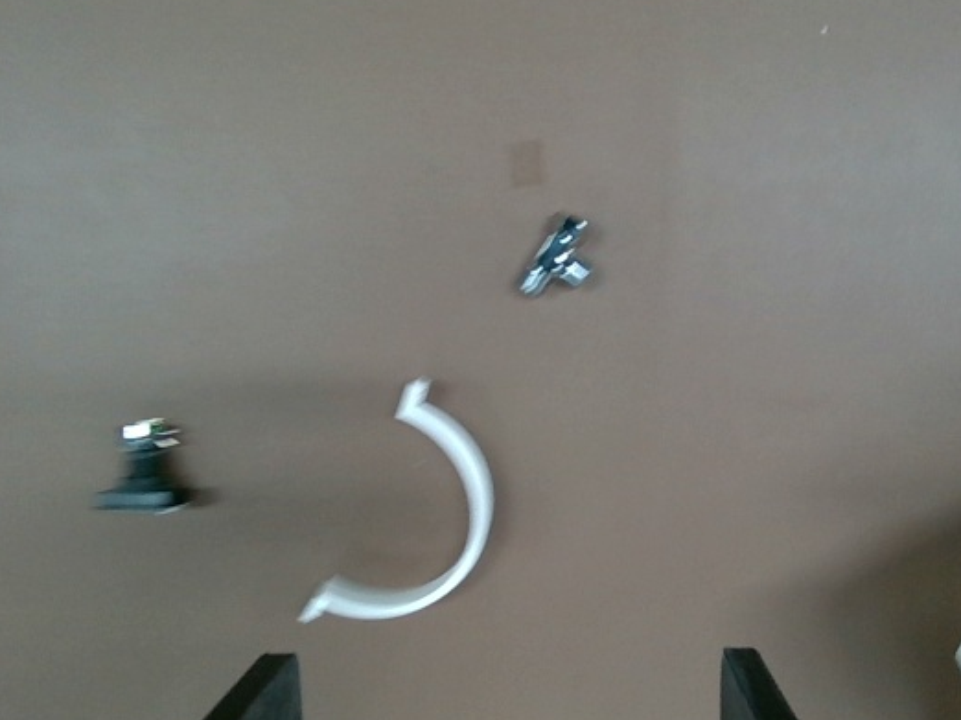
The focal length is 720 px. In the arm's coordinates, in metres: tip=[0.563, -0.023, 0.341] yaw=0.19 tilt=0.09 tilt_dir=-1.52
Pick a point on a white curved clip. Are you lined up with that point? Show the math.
White curved clip: at (347, 599)
Spot straight below the gripper: (551, 397)
Gap right in the image ~ -0.153 m
Gap up in the image ~ -0.145 m
Image right, in the arm's axes = (cos(yaw), sin(yaw)) = (cos(0.19), sin(0.19)) = (0.982, 0.189)
Image up, in the arm's axes = (-sin(yaw), cos(yaw)) = (-0.189, 0.982)
Move = gap right * image right + gap up * image up = -0.153 * (0.982, 0.189) + (-0.145) * (-0.189, 0.982) = (-0.123, -0.171) m
Goal = tip + move = (0.563, -0.023) + (-0.123, -0.171) = (0.440, -0.194) m
Distance to move = sqrt((-0.123)**2 + (-0.171)**2) = 0.211 m
Lined up (within 0.02 m)? 0.211 >= 0.02, so no
